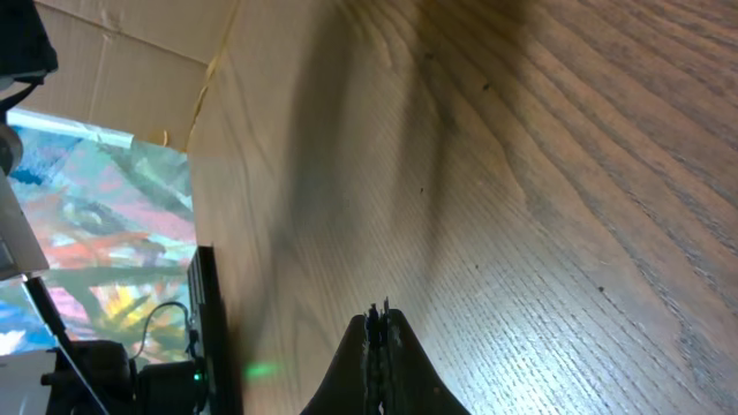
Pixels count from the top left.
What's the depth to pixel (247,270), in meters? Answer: Roughly 0.450 meters from the viewpoint.
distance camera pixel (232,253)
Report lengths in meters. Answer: Roughly 0.498 meters.
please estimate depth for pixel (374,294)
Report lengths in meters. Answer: About 0.266 meters.
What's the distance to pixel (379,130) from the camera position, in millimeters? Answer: I'd estimate 290 millimeters.
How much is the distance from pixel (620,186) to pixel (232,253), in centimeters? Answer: Roughly 45.0 centimeters.
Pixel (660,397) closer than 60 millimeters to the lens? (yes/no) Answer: No.
